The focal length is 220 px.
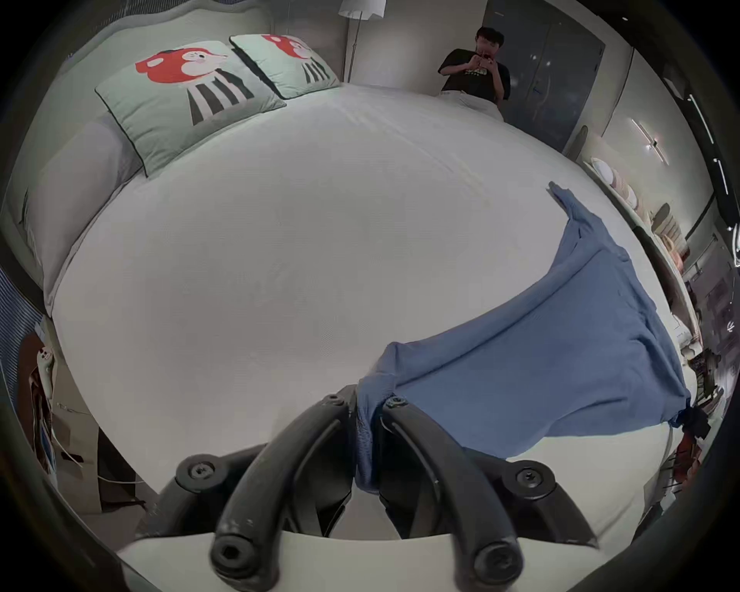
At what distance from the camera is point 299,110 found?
1.307 feet

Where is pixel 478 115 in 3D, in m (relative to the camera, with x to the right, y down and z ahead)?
(0.477, -0.801, 0.679)

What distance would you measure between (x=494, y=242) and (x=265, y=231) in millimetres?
219

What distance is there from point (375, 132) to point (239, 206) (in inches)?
10.76

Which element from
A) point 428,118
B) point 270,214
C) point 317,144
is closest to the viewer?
point 270,214

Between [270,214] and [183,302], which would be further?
[270,214]

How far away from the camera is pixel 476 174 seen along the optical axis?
0.897 feet

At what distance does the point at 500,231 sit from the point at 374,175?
0.16 m

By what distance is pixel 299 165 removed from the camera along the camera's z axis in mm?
234

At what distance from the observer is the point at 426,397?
0.431ft

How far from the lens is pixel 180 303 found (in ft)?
0.44

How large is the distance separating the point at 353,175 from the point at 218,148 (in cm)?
28.0

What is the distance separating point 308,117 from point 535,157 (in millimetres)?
646

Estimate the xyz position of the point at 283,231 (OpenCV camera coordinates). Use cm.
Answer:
(-7.5, -5.5, 17.4)

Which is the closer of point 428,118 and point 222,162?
point 222,162

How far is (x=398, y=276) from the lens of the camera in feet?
0.54

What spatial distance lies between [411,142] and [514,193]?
18.8 centimetres

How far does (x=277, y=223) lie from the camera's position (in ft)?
0.58

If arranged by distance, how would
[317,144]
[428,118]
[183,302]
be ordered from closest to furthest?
[183,302]
[317,144]
[428,118]

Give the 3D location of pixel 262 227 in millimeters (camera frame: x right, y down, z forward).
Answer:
(-97, -60, 174)

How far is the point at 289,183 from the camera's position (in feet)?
0.69

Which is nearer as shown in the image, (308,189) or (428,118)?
(308,189)

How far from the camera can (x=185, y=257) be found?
15.3 centimetres
